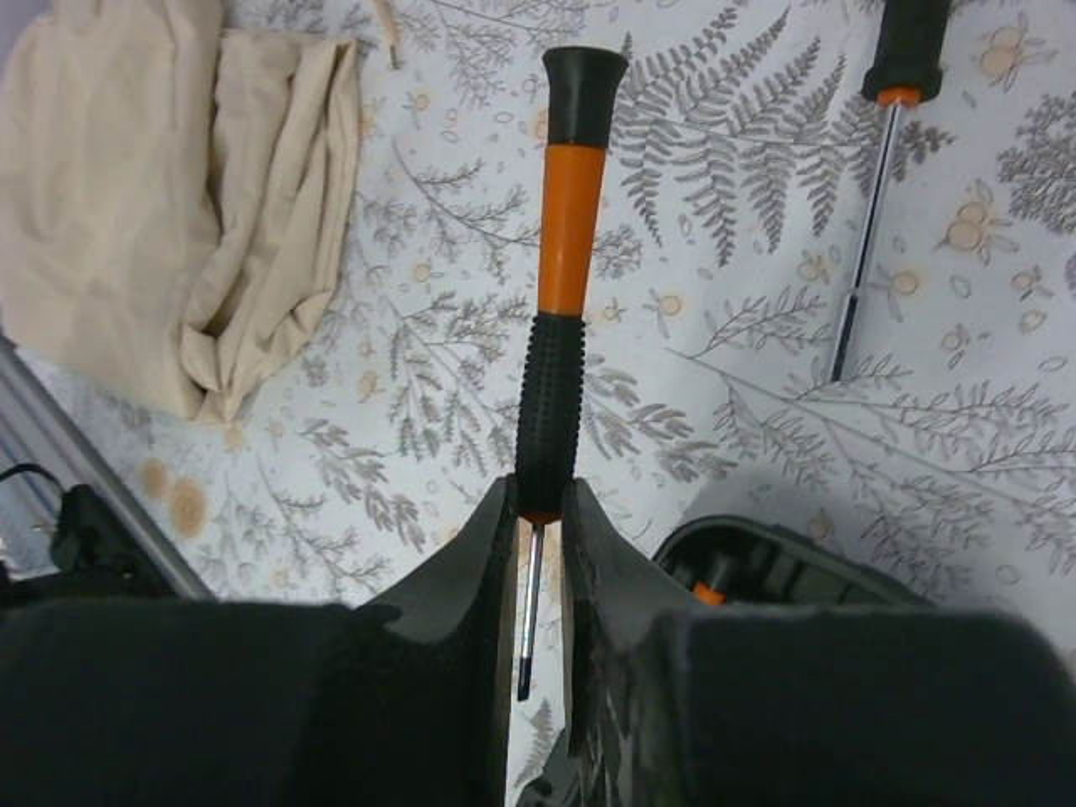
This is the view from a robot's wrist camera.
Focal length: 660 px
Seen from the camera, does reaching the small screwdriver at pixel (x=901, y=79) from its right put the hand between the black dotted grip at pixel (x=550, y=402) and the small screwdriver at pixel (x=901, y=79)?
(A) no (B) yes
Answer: A
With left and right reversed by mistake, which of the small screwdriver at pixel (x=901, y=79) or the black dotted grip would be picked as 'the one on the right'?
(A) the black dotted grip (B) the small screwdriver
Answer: A
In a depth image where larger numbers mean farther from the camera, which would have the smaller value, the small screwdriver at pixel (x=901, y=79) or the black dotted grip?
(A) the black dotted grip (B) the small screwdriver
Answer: A
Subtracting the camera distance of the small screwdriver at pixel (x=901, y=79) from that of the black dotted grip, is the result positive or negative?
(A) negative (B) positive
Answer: A
